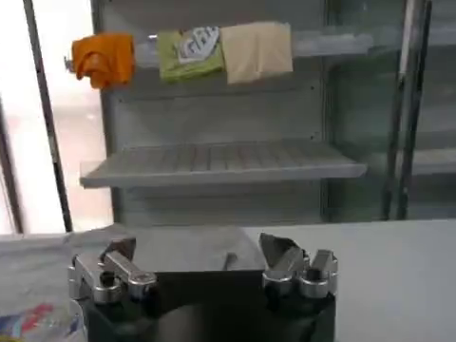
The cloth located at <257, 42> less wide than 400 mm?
yes
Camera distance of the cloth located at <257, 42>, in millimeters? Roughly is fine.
roughly 884 mm
